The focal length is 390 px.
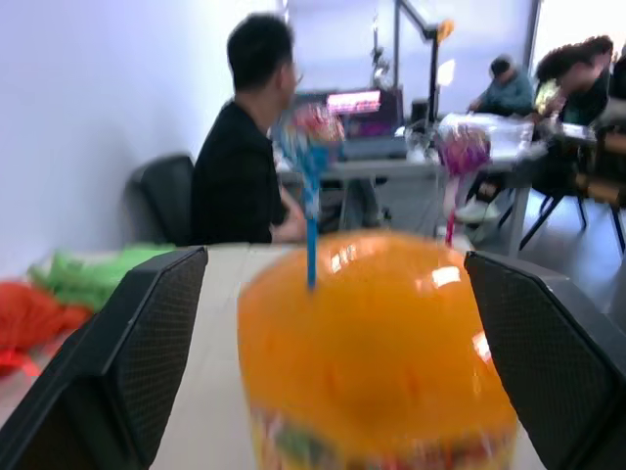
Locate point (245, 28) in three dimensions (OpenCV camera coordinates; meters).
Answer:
(-0.151, -0.484, 0.880)

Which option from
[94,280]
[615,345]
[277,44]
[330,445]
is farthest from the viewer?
[277,44]

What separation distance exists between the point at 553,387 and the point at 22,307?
1.816ft

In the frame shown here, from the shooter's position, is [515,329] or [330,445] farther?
[330,445]

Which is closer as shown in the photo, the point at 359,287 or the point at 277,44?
the point at 359,287

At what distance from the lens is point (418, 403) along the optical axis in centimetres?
13.4

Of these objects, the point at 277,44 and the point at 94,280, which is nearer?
the point at 94,280

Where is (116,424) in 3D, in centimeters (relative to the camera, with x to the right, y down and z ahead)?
(-3.1, 3.0, 6.1)

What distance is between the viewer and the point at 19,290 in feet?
1.584

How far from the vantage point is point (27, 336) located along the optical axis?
451mm

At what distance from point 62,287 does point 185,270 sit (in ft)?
1.733

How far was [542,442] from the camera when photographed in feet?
0.235

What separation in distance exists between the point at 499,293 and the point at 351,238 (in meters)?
0.125

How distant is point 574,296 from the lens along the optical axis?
0.070 meters

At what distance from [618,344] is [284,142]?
0.426 ft

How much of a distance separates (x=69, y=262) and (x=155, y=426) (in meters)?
0.567

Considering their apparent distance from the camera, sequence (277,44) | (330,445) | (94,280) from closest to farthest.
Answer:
(330,445), (94,280), (277,44)

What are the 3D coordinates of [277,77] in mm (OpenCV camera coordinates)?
(-83, -389, 930)

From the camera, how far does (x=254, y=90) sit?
0.936m

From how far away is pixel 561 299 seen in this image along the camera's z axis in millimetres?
69

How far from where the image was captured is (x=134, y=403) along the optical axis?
62 millimetres

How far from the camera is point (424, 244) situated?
0.665 ft

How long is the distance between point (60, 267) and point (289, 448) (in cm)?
50.1
